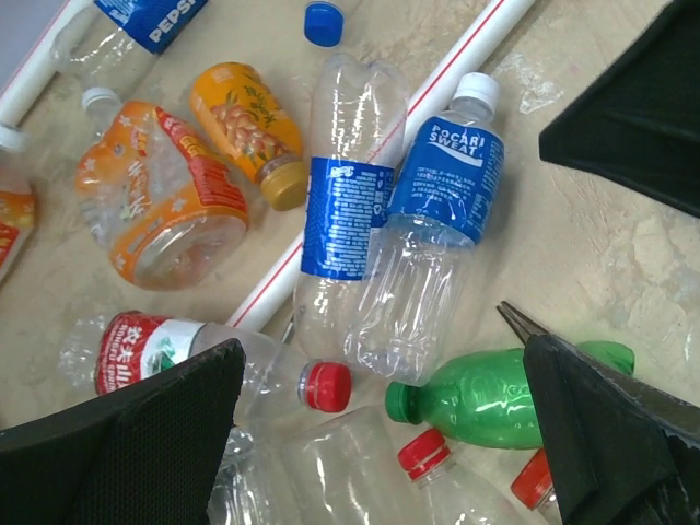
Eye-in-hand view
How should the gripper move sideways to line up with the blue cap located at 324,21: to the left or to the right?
Left.

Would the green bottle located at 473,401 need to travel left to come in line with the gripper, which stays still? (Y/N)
Y.

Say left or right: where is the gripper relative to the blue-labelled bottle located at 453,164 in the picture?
Left.

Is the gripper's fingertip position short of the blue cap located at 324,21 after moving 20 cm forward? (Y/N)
Y.

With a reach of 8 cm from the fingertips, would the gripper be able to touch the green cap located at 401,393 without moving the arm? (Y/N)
N.

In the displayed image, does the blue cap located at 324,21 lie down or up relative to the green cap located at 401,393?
Up.

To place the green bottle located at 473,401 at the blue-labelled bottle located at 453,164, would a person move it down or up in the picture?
Up.

